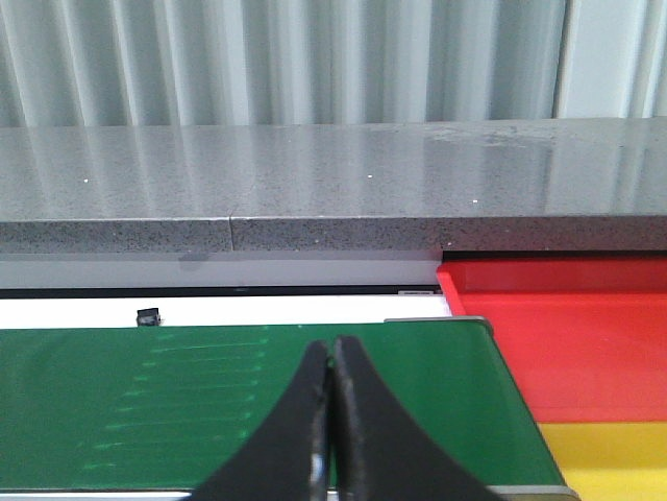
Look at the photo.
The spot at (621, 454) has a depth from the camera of 32.8 cm.
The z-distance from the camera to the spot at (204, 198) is 59.3 cm.
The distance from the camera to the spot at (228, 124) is 101.9 cm.
